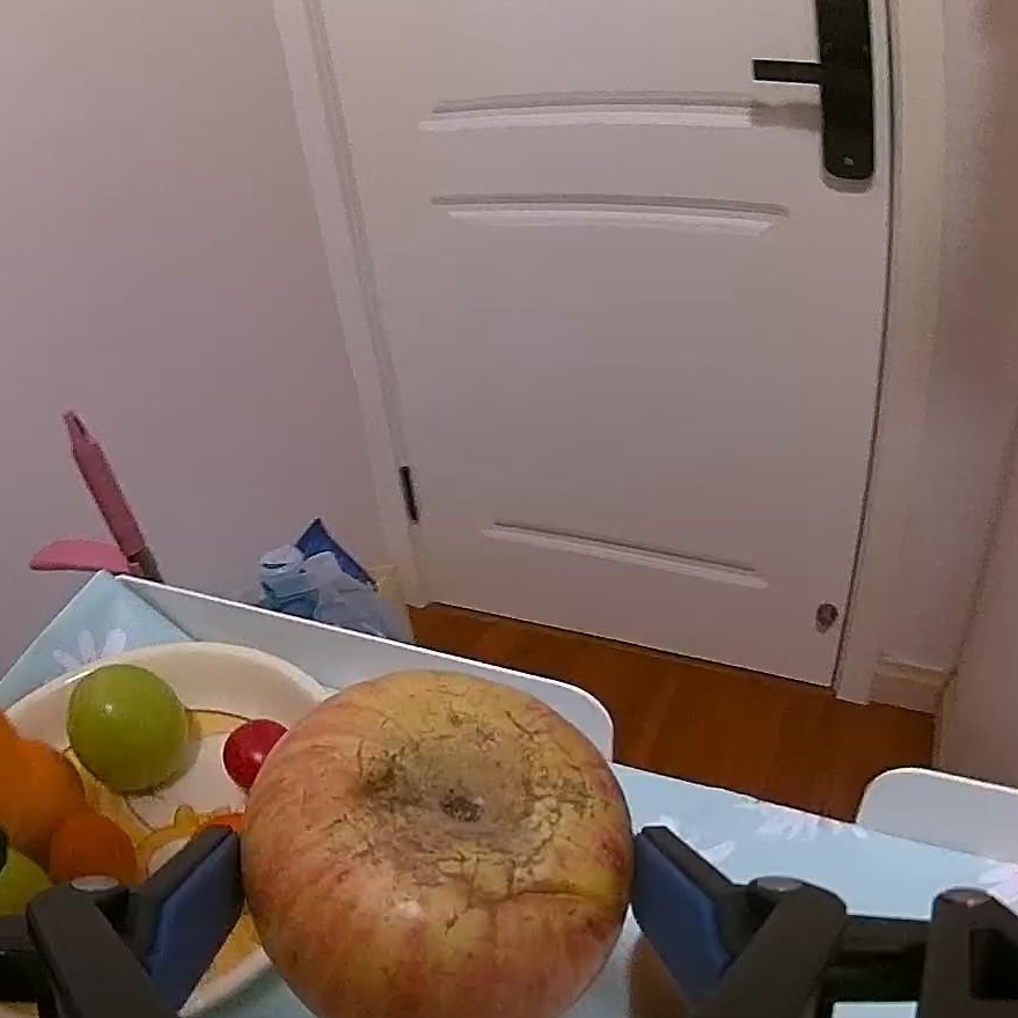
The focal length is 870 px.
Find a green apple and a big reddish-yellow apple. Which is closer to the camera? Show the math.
Green apple: at (126, 720), depth ≈ 34.1 cm
Big reddish-yellow apple: at (434, 851), depth ≈ 11.5 cm
Depths: 11.5 < 34.1
Closer: big reddish-yellow apple
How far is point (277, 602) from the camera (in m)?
1.010
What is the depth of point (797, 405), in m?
1.058
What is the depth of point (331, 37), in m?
1.001
